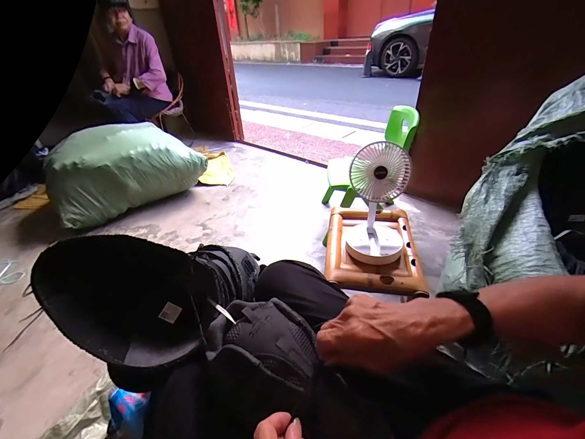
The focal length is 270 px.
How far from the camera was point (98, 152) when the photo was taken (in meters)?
1.336

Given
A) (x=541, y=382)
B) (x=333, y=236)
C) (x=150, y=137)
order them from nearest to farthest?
(x=541, y=382)
(x=333, y=236)
(x=150, y=137)

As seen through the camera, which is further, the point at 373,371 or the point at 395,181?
the point at 395,181

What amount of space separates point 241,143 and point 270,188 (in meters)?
0.920

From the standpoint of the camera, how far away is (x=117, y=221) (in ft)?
4.794

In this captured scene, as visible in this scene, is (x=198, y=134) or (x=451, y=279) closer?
(x=451, y=279)

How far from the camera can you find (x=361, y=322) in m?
0.280

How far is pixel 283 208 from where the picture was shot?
152.7cm

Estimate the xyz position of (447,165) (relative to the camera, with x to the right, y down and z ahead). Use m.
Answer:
(0.949, -0.328, 1.676)

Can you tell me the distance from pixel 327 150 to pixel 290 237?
136.1 centimetres

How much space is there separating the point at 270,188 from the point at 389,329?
147.3 centimetres

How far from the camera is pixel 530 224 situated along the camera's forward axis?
22.40 inches

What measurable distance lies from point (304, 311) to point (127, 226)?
1356 mm

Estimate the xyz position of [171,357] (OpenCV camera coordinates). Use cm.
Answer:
(-17.0, 19.4, 38.4)

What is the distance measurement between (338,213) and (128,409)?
30.98 inches

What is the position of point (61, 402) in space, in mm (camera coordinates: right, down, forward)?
(-680, 540, 808)

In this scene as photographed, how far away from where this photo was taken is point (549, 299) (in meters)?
0.285

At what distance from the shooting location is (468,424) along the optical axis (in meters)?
0.260

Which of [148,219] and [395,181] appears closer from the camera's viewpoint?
[395,181]

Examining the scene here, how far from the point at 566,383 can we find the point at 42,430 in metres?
1.146

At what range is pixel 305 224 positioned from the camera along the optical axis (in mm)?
1408

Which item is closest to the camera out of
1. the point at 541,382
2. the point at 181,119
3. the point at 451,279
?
the point at 541,382

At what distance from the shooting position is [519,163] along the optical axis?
65.2cm
